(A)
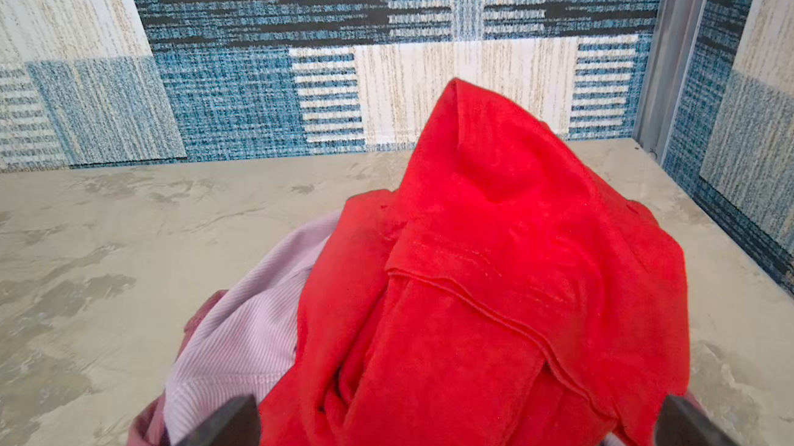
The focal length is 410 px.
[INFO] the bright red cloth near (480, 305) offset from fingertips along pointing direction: 4.3 centimeters
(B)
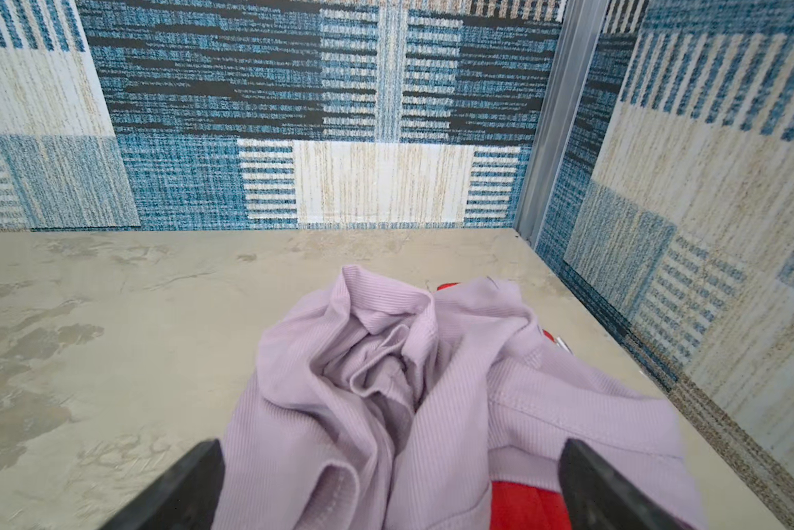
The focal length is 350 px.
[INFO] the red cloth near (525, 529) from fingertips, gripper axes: 5.5 centimeters right, 6.3 centimeters down, 1.8 centimeters forward
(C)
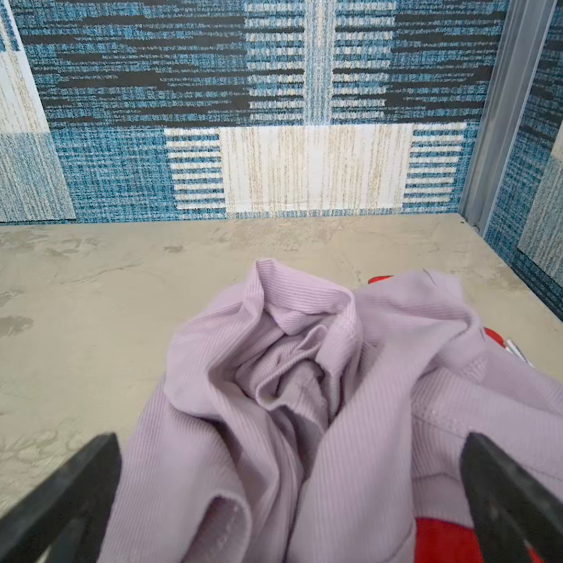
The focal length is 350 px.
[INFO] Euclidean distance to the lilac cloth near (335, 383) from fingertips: 6.0 centimeters
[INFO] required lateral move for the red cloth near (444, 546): Right
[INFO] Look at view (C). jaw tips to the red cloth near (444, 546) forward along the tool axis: 0.6 centimeters
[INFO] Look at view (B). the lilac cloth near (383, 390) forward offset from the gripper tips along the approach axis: 5.5 centimeters
